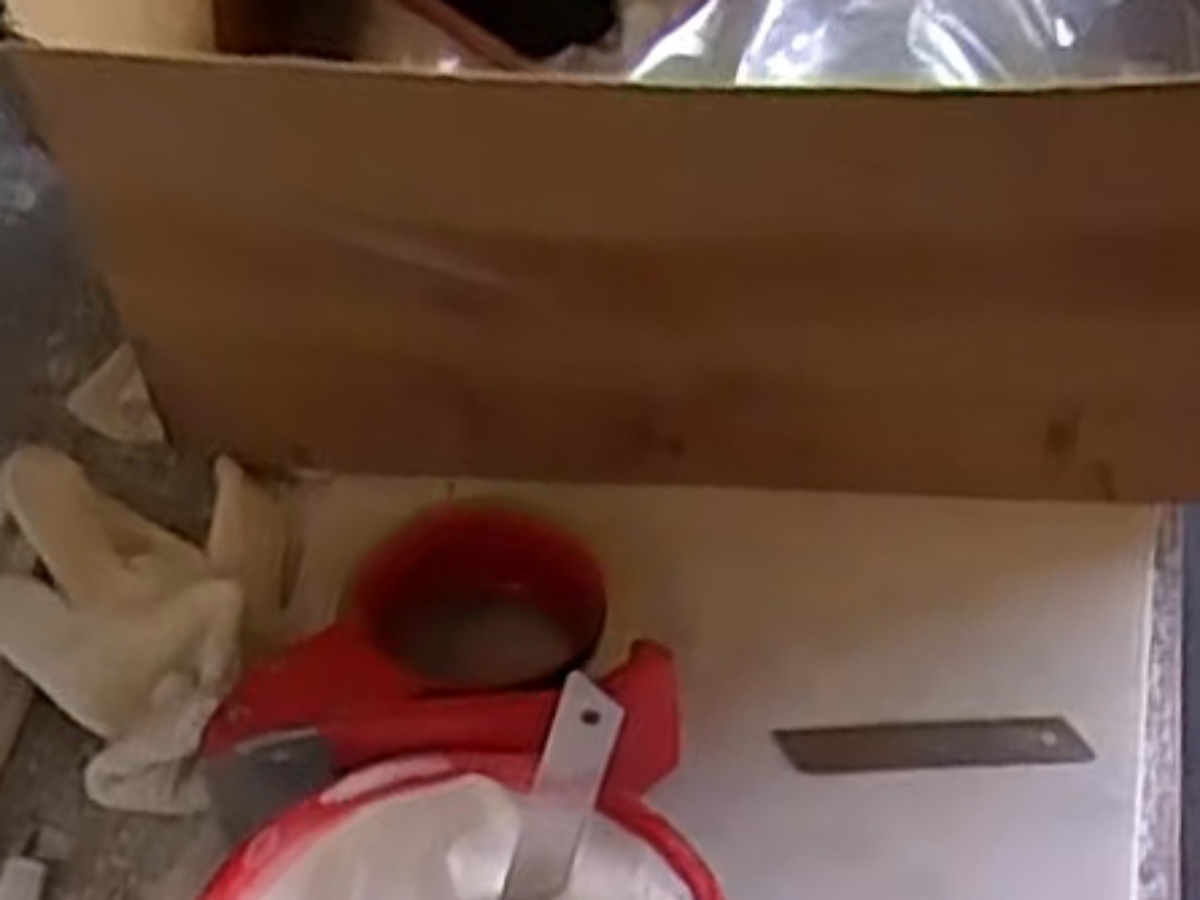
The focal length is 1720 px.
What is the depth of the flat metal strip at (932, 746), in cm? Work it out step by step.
Edges: (779, 752), (1083, 738)
Actual size ≈ 10.1 cm
Apparent size = √((1083 - 779)² + (752 - 738)²) = 304 px
Depth = focal length × actual size / apparent size = 1720 × 10.1 / 304 = 57.1 cm
